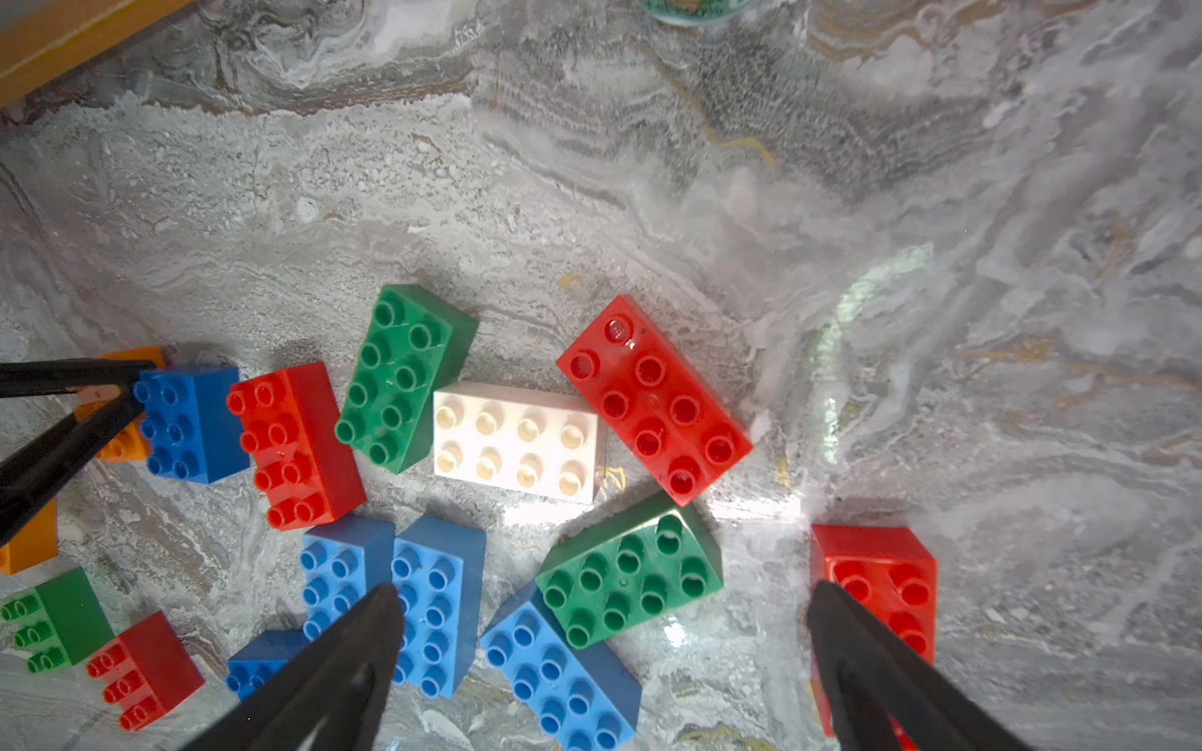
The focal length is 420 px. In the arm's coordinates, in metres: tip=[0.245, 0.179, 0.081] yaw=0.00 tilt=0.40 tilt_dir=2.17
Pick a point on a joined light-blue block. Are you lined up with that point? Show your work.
Joined light-blue block: pixel (436, 549)
Spot straight below the gripper: (646, 480)
Offset right in the image ≈ -0.082 m
Offset up in the image ≈ -0.029 m
Image right, in the arm's axes = (cos(yaw), sin(yaw)) = (cos(0.00), sin(0.00)) = (1.000, 0.000)
Image up, in the arm's axes = (-sin(yaw), cos(yaw)) = (0.000, 1.000)
Move = offset right × image right + offset up × image up = -0.082 × (1.000, 0.000) + (-0.029) × (0.000, 1.000) = (-0.082, -0.029) m
Goal = tip + move = (0.245, 0.179) + (-0.082, -0.029) = (0.163, 0.150) m
Distance to move = √((-0.082)² + (-0.029)²) = 0.087 m
Lined up (within 0.02 m)? 0.087 ≥ 0.02, so no
